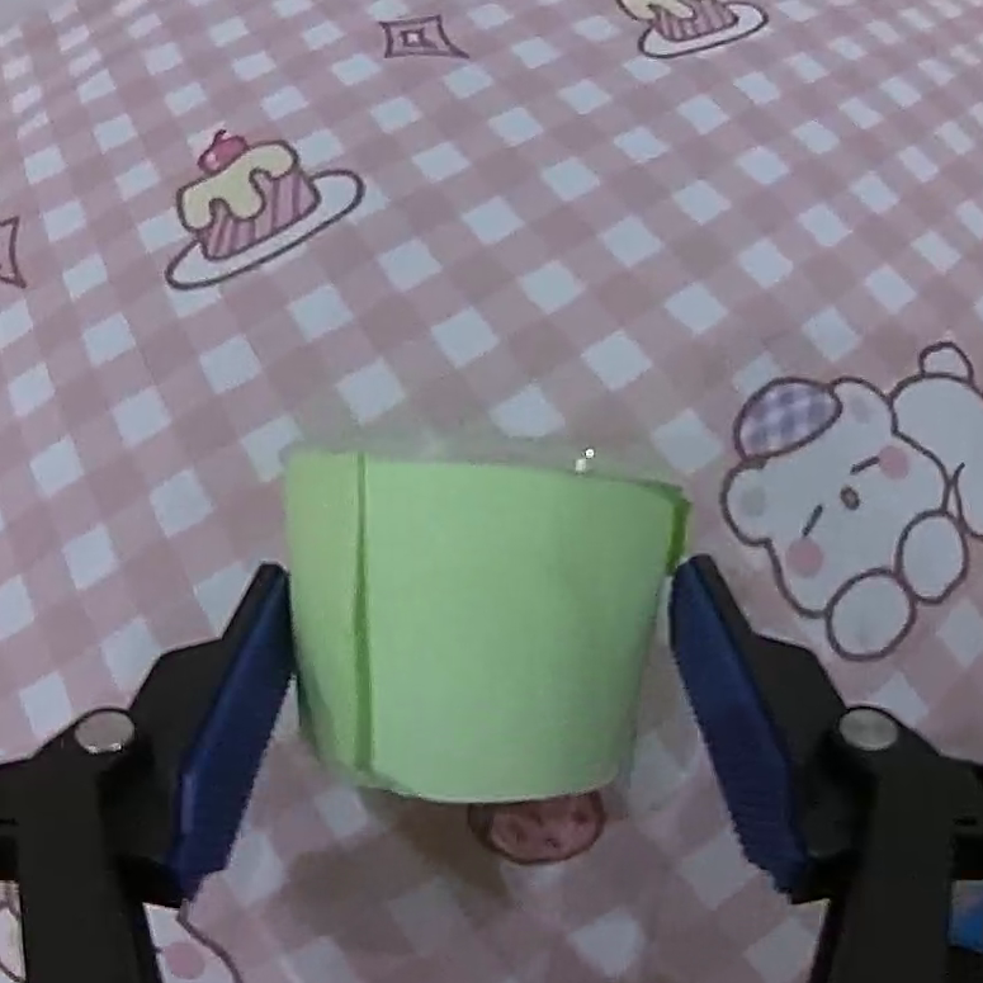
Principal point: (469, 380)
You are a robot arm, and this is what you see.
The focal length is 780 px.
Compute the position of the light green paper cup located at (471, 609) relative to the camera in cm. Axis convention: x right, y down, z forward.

(-0.1, 2.8, 9.2)

